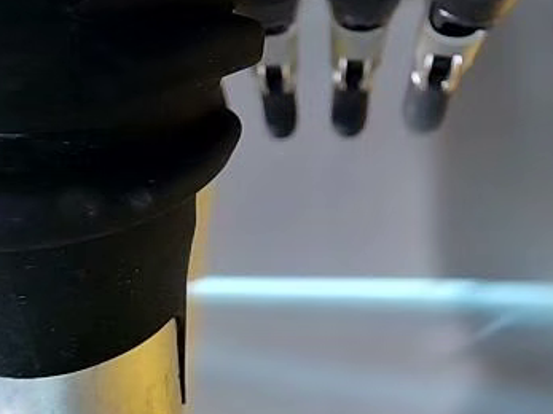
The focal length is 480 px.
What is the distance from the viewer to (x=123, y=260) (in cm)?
8.0

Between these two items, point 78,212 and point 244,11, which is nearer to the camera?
point 78,212

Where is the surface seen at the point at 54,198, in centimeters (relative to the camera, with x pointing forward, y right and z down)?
(6.2, -2.8, -0.1)

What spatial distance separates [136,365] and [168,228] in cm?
3.0

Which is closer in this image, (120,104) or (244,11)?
(120,104)

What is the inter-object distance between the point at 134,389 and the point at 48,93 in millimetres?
63

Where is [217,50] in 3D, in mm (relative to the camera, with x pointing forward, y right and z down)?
(67, -8, -22)

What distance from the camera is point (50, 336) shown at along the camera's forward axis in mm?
84

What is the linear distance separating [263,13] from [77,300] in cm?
7.9

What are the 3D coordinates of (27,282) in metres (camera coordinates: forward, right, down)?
(0.077, -0.039, 0.012)

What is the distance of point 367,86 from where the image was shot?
0.18 meters

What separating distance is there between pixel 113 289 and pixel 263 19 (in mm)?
76

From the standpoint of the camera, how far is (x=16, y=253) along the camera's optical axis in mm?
73

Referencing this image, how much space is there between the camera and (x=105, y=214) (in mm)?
64

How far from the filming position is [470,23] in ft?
0.40

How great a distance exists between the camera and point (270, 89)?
0.549ft

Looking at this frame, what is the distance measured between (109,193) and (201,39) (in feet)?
0.08

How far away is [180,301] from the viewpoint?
0.318 ft

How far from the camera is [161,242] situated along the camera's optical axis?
83 mm

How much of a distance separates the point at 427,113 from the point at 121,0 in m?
0.15
